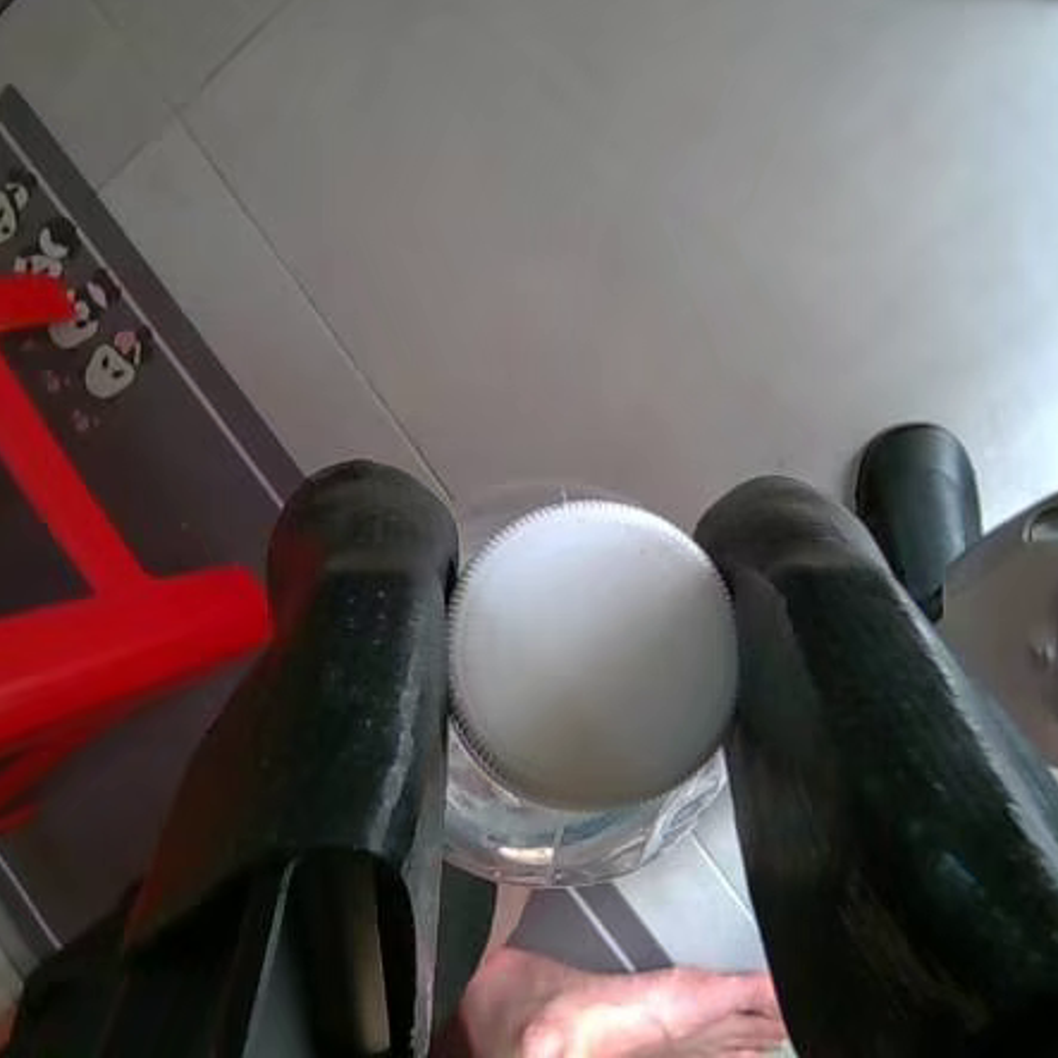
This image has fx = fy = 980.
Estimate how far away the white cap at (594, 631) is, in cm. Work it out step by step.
True size: about 2.6 cm
Opposite edges: (594, 502), (594, 806)
Size in pixels = 806 - 502 = 304 px
Depth = focal length * true size / size in pixels = 980 * 2.6 / 304 = 8.4 cm
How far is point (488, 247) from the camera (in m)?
0.663
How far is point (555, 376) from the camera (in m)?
0.661
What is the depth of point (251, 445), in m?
0.729
